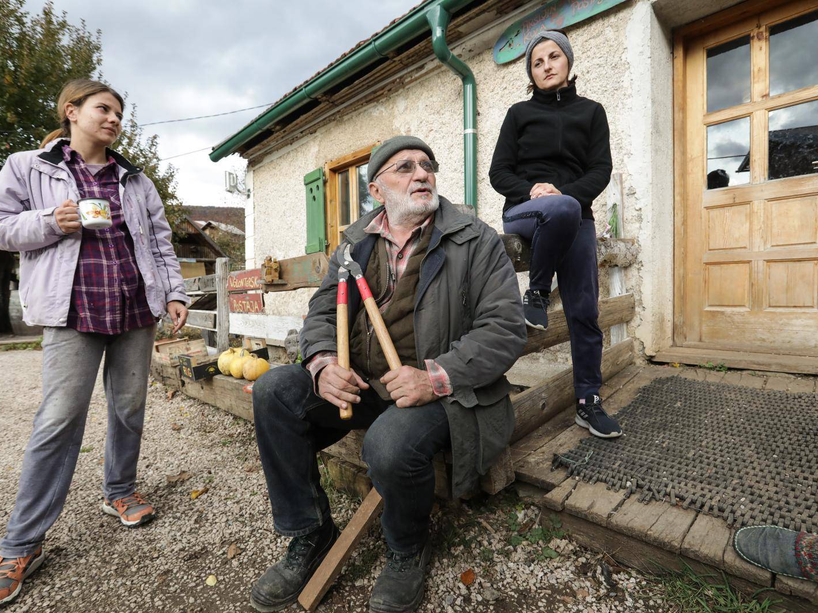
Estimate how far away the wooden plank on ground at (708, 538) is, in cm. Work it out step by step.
Opposite edges: (717, 518), (702, 562)
Physical span ≈ 15.8 cm
Span in the image = √((717 - 702)² + (562 - 518)²) = 46 px
Focal length ≈ 420 px
Distance = focal length · physical span / span in the image = 420 · 15.8 / 46 = 144.3 cm
